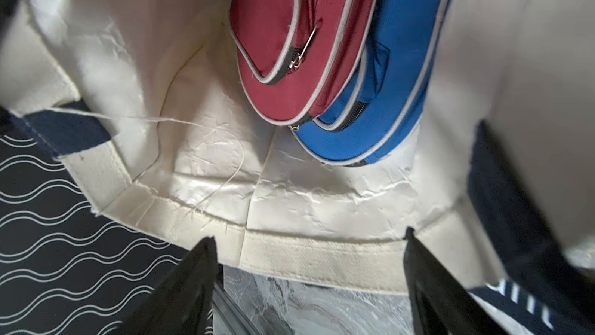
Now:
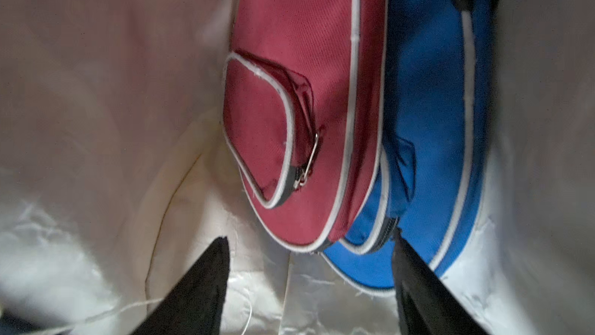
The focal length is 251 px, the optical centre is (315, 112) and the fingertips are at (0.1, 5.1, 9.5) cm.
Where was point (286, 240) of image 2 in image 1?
[271, 118]
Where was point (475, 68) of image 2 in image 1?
out of view
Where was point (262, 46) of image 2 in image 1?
out of view
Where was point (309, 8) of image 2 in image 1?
out of view
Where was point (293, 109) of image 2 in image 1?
out of view
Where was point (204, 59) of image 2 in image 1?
out of view
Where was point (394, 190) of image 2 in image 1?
[367, 82]
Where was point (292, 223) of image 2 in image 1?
[279, 103]
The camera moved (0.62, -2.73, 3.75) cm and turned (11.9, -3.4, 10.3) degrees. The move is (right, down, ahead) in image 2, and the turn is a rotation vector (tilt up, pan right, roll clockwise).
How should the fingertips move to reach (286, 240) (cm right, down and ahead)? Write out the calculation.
Same point in image 1: (271, 118)
Lens distortion: small, but non-square pixels can throw off triangulation
Estimated depth ≈ 16.2 cm
Right of the camera ≈ -1.9 cm
Down from the camera ≈ 7.7 cm
Offset = (right, down, depth) − fingertips = (-1.9, 7.7, 16.2) − (0.1, 5.1, 9.5) = (-2.0, 2.6, 6.7) cm
Between the fingers? no
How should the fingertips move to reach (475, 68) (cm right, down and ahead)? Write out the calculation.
Same point in image 1: out of view, so can't triangulate
Estimated depth ≈ 12.4 cm
Right of the camera ≈ 7.9 cm
Down from the camera ≈ -2.0 cm
Offset = (right, down, depth) − fingertips = (7.9, -2.0, 12.4) − (0.1, 5.1, 9.5) = (7.8, -7.1, 2.9) cm
Between the fingers? no
